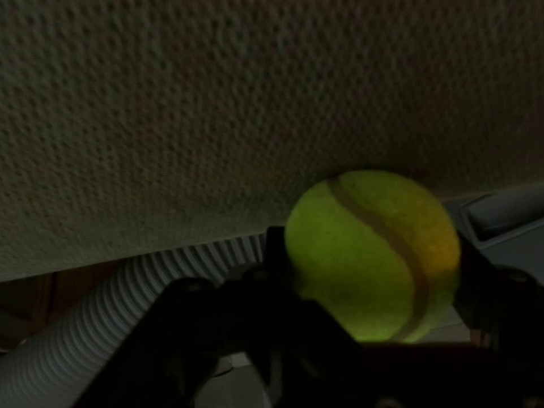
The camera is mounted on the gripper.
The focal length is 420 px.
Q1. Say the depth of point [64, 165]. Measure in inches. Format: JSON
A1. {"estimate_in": 4.8}

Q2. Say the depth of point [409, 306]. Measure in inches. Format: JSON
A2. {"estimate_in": 5.0}

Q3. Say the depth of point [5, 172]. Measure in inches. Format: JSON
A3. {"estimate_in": 4.8}

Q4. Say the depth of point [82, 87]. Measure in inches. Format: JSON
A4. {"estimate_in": 4.1}

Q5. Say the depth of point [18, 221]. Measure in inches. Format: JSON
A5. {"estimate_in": 5.6}

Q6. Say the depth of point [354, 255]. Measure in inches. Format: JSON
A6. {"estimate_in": 5.0}

